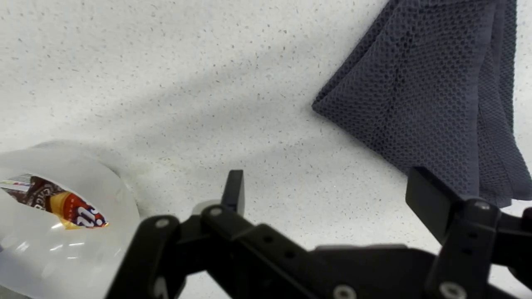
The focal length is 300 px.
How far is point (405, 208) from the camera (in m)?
0.36
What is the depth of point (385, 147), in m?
0.29
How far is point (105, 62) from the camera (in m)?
0.30
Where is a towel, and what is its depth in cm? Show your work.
Position in the image: (416, 94)
Endpoints: (312, 103), (512, 103)
Size in pixels = 512 − 312 = 200 px
Actual size ≈ 18.8 cm
Distance from the camera = focal length × actual size ÷ size in pixels = 300 × 18.8 ÷ 200 = 28.2 cm
